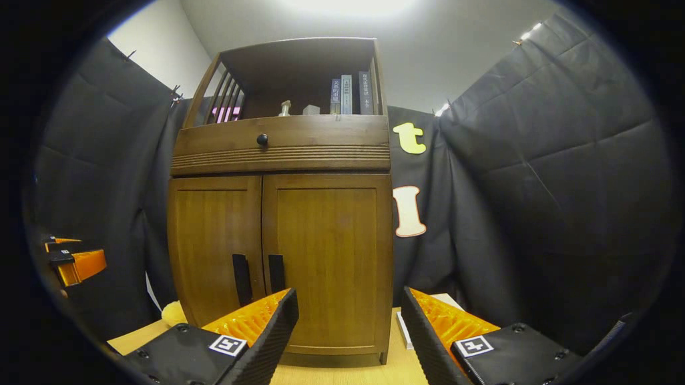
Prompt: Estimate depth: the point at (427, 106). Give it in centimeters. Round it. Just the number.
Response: 150

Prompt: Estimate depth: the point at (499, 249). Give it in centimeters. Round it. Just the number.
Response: 73

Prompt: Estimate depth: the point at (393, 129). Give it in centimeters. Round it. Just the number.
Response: 133

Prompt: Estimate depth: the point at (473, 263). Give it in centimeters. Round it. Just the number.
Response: 87

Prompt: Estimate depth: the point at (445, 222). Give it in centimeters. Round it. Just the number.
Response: 115

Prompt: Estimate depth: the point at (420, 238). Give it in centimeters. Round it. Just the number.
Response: 115

